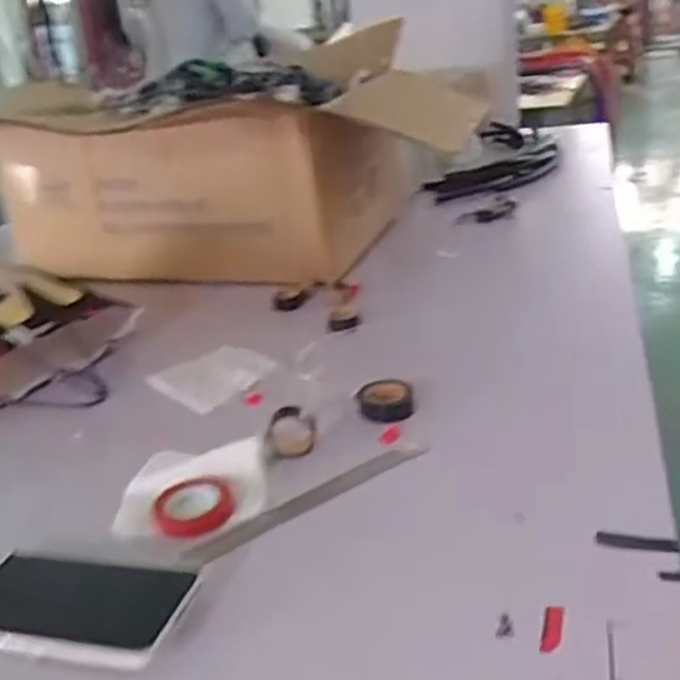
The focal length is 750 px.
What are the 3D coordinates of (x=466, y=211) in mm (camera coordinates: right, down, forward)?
(210, -215, 1254)

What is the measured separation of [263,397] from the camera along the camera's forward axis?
2.400 feet

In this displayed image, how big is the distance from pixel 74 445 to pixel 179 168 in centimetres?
51.5

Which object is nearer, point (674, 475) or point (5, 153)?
point (5, 153)

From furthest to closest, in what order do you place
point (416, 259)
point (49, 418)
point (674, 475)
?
point (674, 475)
point (416, 259)
point (49, 418)

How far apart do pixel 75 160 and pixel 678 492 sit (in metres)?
1.307

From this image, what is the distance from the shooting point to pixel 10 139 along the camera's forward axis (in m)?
1.068

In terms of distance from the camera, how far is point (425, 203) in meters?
1.328

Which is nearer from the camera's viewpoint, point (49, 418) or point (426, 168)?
point (49, 418)

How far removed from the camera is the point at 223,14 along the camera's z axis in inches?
106.24

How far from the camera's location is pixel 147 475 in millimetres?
606

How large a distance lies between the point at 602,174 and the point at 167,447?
1.423 metres

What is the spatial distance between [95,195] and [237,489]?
67.3 centimetres

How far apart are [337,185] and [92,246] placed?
44.3cm

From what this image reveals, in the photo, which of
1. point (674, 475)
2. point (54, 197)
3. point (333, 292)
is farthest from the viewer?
point (674, 475)

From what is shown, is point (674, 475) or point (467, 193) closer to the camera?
point (467, 193)

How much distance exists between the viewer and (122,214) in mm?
1118

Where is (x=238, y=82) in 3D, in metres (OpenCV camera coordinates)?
(-0.150, -0.382, 1.098)

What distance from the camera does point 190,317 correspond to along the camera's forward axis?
949mm

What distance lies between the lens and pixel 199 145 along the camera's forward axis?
3.375 feet

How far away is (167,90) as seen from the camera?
1017 millimetres

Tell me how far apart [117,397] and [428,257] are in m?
0.484

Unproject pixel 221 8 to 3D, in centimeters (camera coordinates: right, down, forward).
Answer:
(-42.7, -119.1, 265.5)
